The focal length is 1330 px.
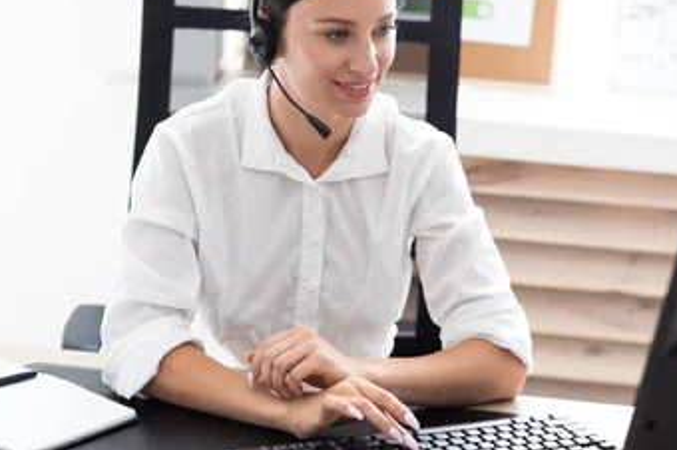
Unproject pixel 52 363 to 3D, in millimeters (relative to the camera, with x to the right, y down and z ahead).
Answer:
(-329, 160, 1551)

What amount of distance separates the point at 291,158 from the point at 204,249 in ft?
0.51

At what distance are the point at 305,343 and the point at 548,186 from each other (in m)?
1.16

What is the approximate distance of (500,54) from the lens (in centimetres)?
269

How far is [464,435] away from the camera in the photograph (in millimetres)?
1336

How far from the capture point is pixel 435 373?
1466mm

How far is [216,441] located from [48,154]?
1.50 meters

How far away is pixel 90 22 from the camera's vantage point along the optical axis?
8.67ft

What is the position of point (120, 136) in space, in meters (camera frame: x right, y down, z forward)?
(-0.44, -0.18, 2.70)

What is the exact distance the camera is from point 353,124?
5.46 feet

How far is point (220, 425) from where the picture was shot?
1394 mm

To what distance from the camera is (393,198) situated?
1.66 metres

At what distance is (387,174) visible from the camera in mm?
1668

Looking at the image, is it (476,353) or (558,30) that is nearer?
(476,353)

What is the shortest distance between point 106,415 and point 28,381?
128 mm

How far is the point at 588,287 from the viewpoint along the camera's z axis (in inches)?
98.8

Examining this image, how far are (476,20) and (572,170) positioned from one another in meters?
0.41

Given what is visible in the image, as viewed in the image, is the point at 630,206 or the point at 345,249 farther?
the point at 630,206

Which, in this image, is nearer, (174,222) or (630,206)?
(174,222)

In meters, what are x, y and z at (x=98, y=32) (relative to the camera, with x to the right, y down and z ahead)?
(-0.47, -0.38, 2.65)

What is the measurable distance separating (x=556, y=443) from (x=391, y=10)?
546 millimetres
